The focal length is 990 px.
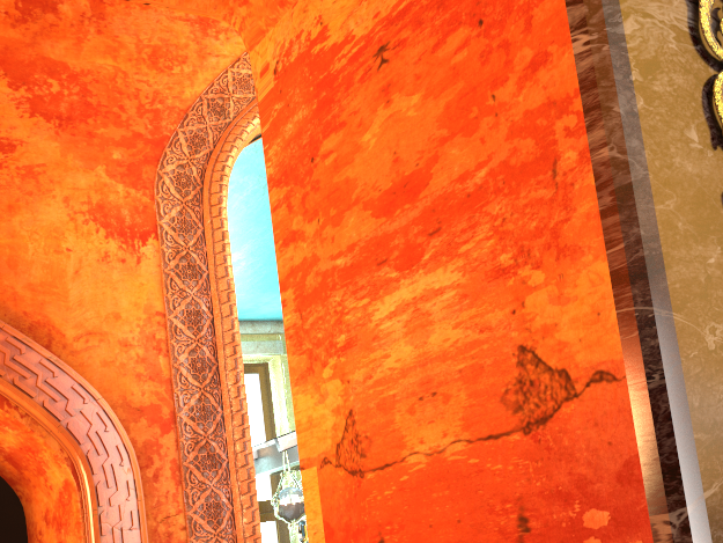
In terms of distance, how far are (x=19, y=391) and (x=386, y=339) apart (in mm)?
2511

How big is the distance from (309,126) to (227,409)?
239 centimetres

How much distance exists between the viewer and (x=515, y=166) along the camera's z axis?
5.19 ft

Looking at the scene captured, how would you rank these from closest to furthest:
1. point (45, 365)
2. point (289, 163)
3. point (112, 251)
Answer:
1. point (289, 163)
2. point (45, 365)
3. point (112, 251)

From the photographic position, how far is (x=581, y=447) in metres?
1.42

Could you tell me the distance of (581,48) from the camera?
1.46 metres

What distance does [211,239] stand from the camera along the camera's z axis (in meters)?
4.57

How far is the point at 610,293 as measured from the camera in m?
1.38

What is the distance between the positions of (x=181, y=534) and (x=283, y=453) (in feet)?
18.1

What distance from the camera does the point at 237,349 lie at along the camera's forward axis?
443 cm

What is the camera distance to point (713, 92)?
60.1 inches

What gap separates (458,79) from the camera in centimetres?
173

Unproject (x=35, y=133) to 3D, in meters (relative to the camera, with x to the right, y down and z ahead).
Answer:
(-1.28, -0.54, 4.41)

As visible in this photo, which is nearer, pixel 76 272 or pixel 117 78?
pixel 76 272

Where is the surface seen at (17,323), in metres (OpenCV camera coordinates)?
(-1.28, 0.21, 4.15)

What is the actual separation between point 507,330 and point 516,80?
40cm

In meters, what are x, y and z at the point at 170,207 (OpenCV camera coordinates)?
(-0.80, -0.26, 4.56)

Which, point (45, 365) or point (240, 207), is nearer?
point (45, 365)

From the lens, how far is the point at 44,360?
4.11m

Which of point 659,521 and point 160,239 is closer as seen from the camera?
point 659,521

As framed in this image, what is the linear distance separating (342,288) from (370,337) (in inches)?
5.8

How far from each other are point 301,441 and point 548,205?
0.95 metres

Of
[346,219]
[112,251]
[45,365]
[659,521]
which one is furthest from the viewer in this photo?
[112,251]
